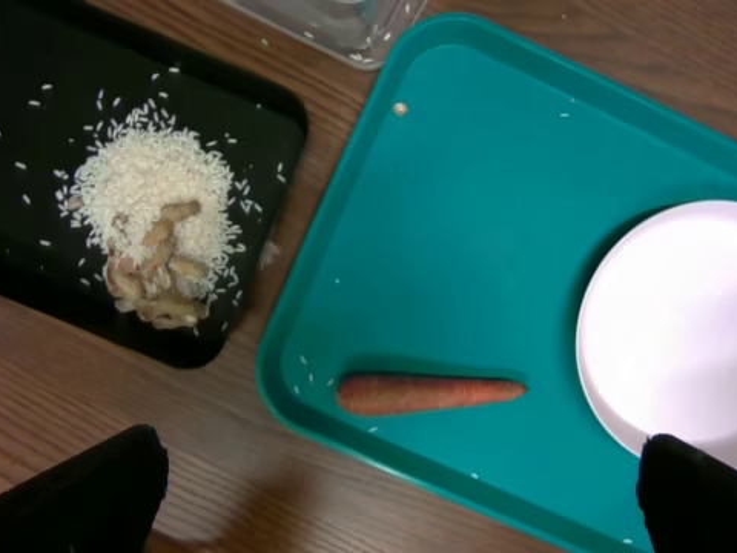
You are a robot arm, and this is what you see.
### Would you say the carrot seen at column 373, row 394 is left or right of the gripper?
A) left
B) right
A

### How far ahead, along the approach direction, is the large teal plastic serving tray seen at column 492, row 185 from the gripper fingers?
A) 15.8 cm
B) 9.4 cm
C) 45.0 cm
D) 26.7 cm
D

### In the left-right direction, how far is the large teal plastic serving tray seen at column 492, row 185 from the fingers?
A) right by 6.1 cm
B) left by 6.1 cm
A

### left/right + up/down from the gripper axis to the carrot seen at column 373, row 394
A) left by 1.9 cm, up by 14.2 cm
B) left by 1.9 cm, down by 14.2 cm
B

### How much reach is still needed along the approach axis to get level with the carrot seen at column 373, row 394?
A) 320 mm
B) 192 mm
B

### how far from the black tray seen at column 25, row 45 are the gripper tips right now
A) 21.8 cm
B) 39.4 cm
B

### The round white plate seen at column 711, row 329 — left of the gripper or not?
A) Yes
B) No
B

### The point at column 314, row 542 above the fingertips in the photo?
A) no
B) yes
A

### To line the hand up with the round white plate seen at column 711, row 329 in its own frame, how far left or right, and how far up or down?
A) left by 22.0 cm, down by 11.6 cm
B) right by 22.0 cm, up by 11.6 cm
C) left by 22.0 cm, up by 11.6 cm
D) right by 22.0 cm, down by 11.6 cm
D

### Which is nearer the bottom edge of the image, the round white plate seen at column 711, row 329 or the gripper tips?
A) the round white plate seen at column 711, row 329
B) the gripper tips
B

